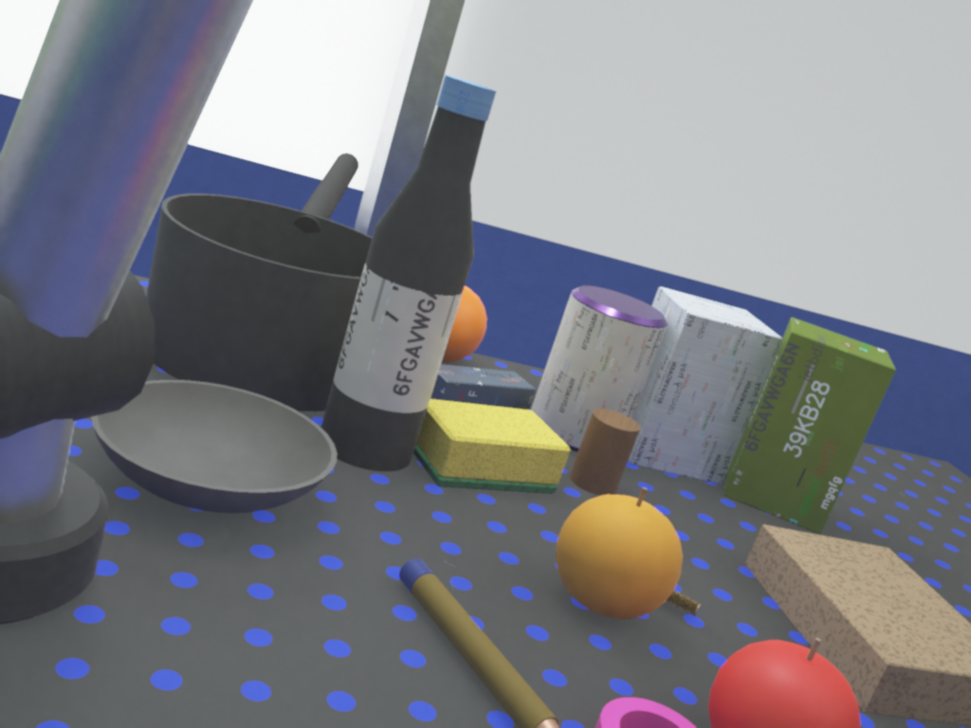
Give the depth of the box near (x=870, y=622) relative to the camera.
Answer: The camera sees the box near (x=870, y=622) at a depth of 20.8 inches.
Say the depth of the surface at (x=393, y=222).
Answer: The scene depth at the surface at (x=393, y=222) is 21.8 inches.
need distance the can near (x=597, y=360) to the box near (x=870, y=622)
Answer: Measured point to point, the can near (x=597, y=360) and the box near (x=870, y=622) are 10.0 inches apart.
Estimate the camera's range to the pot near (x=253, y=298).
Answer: From the viewpoint of this photo, the pot near (x=253, y=298) is 23.6 inches away.
